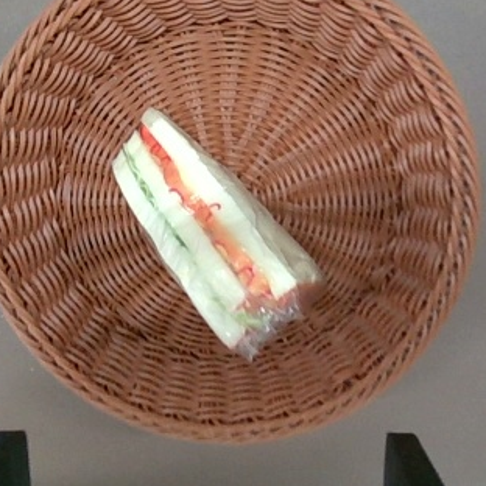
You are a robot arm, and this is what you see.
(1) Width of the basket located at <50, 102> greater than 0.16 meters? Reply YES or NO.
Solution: YES.
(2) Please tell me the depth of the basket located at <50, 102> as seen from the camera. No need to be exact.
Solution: Somewhere near 0.35 meters.
